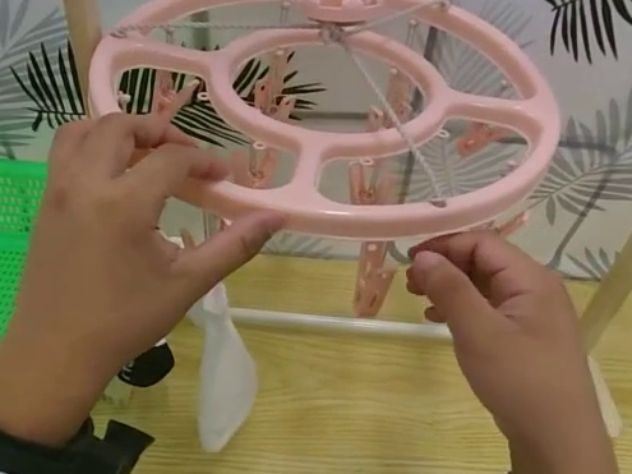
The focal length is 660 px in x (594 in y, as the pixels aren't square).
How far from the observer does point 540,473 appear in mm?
306

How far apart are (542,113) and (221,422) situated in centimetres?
30.7

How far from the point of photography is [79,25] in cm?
41.0

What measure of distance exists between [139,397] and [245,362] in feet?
0.473

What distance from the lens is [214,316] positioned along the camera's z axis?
38.9 cm

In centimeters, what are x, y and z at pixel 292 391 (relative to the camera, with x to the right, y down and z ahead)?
(-2.0, 15.0, 57.2)

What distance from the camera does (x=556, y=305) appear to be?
0.315 m

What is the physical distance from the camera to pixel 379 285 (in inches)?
15.18

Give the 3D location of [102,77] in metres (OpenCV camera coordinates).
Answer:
(-0.127, -0.104, 0.395)

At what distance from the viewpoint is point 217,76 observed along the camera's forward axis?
16.37 inches

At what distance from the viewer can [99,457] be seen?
0.966 feet

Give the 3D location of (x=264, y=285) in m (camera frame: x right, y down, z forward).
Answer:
(-0.055, 0.058, 0.709)

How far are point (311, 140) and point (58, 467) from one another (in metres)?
0.221

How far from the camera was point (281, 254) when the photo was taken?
0.729 meters

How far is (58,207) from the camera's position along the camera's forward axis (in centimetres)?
28.0
